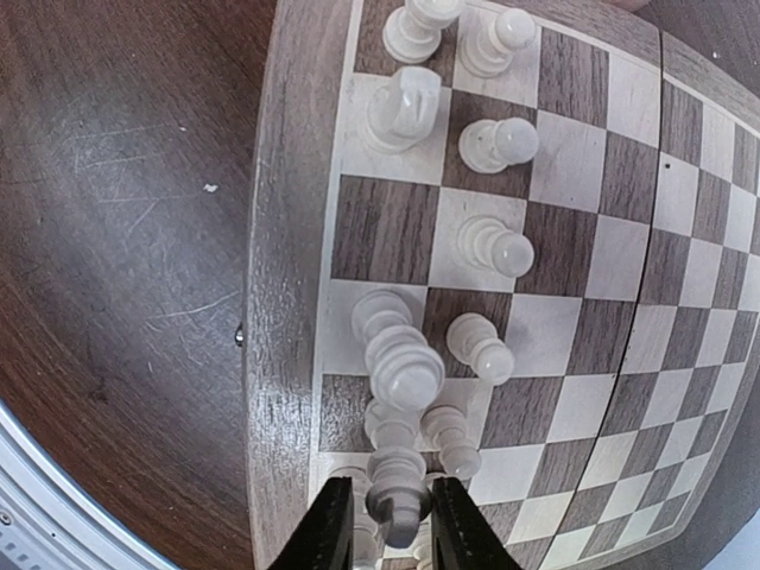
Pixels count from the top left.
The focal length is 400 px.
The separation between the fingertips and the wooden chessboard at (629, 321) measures four inches.
